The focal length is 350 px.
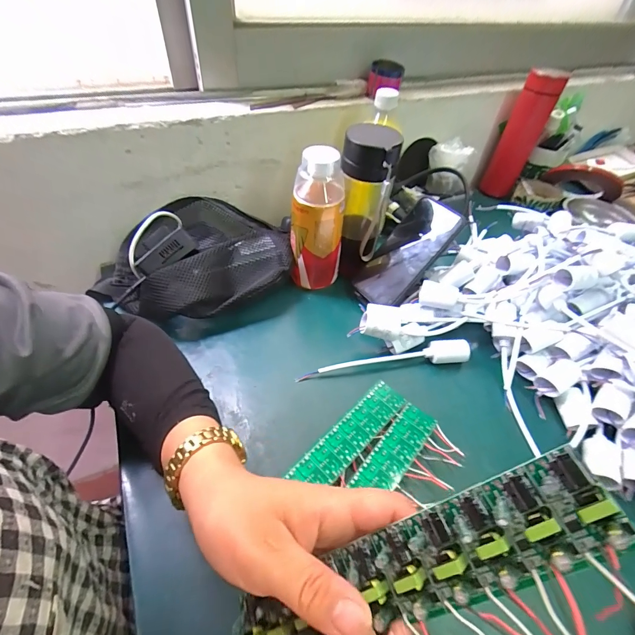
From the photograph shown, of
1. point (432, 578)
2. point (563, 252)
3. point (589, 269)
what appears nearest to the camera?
point (432, 578)

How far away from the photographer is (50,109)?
434 millimetres

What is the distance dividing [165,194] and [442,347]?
1.458 ft

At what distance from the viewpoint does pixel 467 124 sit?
63.3 centimetres

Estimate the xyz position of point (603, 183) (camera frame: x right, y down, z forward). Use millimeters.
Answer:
(534, -251, 645)

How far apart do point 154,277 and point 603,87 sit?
0.938 m

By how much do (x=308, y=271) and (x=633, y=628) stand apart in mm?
464

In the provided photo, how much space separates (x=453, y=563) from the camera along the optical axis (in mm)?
140

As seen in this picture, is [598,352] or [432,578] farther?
[598,352]

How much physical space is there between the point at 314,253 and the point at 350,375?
17.0cm

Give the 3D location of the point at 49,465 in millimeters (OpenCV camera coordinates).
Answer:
(-202, 112, 261)

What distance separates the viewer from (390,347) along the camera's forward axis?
43.8 centimetres

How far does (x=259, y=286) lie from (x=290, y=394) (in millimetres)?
145

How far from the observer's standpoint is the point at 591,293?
43.6 cm

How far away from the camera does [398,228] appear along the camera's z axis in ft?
1.639

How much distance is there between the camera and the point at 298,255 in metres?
0.476

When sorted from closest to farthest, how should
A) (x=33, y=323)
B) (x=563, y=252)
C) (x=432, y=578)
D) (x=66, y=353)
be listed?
(x=432, y=578)
(x=33, y=323)
(x=66, y=353)
(x=563, y=252)

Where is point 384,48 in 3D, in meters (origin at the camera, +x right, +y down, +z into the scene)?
(0.099, -0.400, 0.514)

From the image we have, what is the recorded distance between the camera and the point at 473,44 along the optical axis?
634mm

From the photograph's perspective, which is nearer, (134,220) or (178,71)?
(134,220)

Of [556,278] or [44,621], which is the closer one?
[44,621]

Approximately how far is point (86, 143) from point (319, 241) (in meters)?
0.308

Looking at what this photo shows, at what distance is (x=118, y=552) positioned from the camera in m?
0.311
